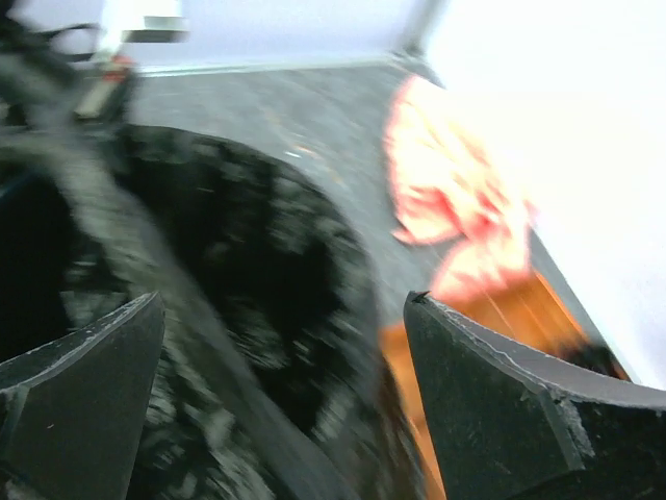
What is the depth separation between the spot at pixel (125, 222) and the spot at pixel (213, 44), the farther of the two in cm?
54.8 cm
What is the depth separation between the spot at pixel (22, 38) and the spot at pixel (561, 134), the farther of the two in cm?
37.5 cm
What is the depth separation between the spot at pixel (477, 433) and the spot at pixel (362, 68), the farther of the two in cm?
69.1 cm
